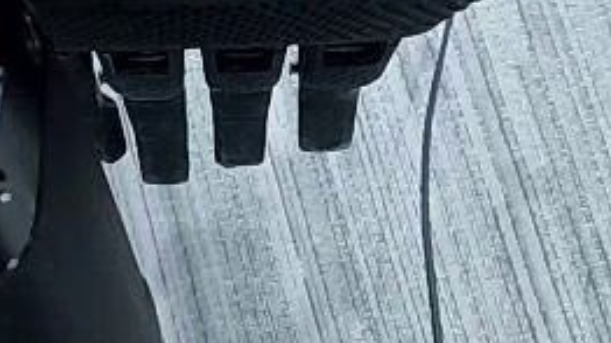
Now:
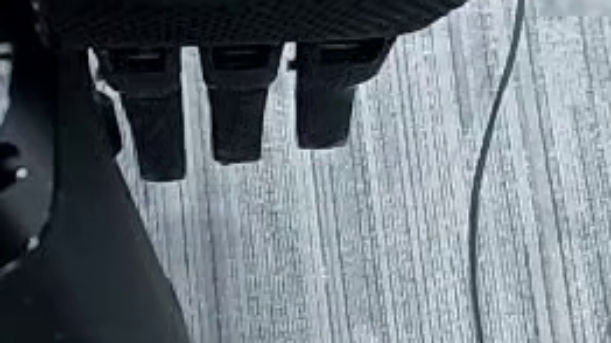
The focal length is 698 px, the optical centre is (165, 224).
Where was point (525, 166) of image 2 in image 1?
[480, 131]
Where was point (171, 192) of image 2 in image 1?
[137, 212]
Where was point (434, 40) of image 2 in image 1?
hidden
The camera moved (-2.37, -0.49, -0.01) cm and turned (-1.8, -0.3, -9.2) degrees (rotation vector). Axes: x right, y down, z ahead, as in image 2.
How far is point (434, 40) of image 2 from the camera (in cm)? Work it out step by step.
Match in image 1: hidden, so can't triangulate
Depth by eye: about 60.7 cm
